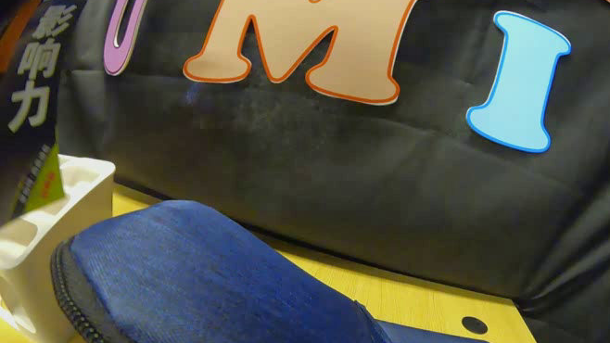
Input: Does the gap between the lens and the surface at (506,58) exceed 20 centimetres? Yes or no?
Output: yes
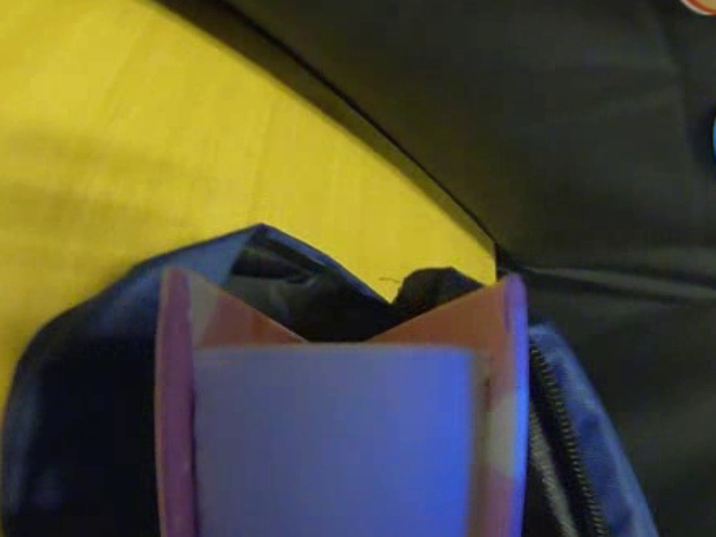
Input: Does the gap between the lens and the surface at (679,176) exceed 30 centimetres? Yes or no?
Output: yes
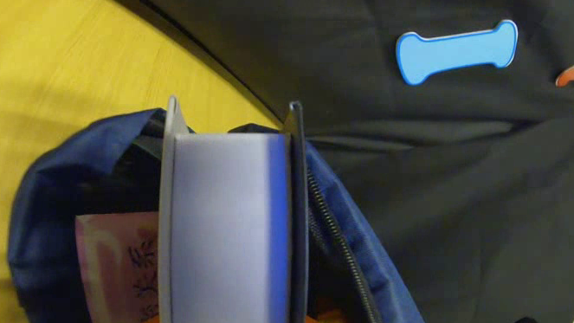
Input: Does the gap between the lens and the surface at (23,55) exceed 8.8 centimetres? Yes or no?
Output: yes
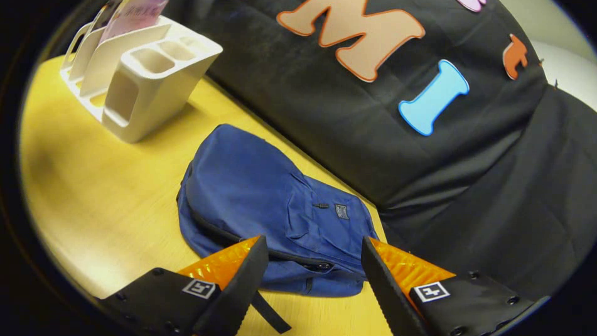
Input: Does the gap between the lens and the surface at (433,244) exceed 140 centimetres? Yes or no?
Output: no
